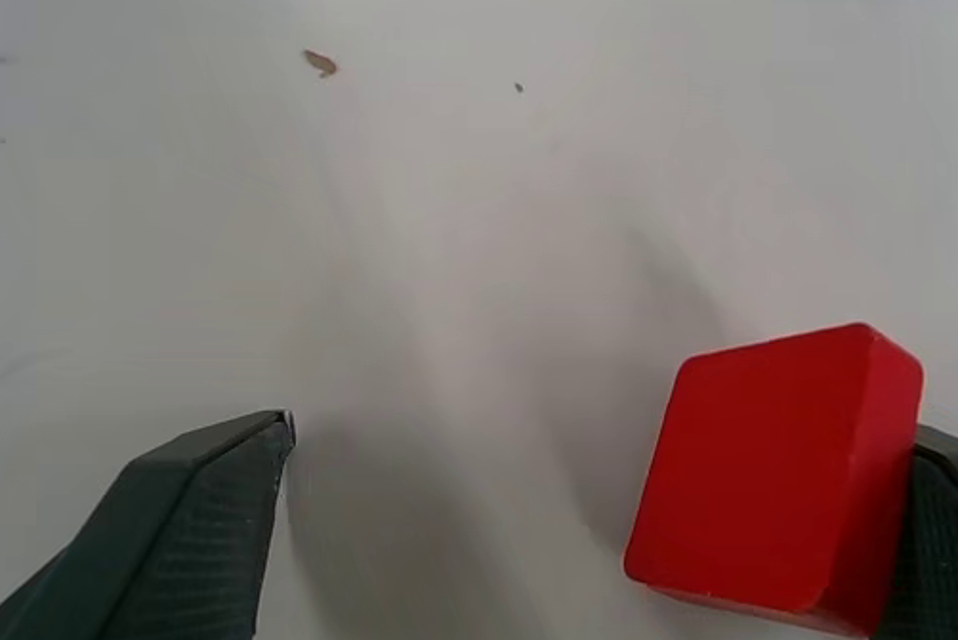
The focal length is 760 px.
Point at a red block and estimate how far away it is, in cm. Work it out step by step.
Pixel: (773, 501)
Edge pixels: (749, 611), (807, 335)
Apparent size = √((807 − 749)² + (611 − 335)²) = 282 px
Physical size ≈ 3.2 cm
Distance = focal length × physical size / apparent size = 760 × 3.2 / 282 = 8.6 cm
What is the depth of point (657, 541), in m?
0.094
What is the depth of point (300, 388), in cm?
10.4
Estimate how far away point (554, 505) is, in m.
0.103
